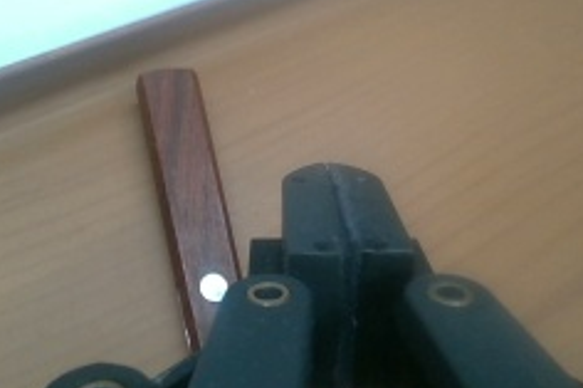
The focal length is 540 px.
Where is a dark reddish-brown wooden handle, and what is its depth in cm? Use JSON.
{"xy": [188, 196], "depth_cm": 13.0}
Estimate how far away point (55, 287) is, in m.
0.122
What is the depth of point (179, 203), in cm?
12.8
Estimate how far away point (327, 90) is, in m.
0.166
